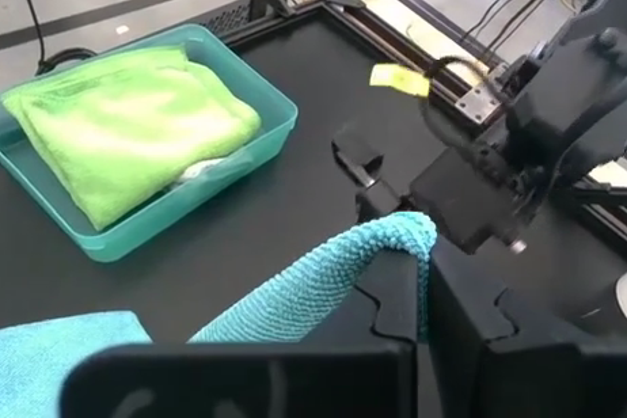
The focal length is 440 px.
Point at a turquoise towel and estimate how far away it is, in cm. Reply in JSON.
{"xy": [4, 368], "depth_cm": 31.3}
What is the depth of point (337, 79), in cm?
65.4
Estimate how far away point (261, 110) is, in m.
0.520
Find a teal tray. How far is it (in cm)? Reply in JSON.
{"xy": [107, 243], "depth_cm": 36.5}
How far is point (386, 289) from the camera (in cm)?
7.3
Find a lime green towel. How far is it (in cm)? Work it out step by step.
Pixel: (137, 114)
Opposite edges: (48, 164), (208, 69)
Span in pixels = √((208 − 48)² + (164 − 69)²) = 186 px
Actual span ≈ 19.5 cm
Depth = focal length × actual span / span in pixels = 440 × 19.5 / 186 = 46.1 cm
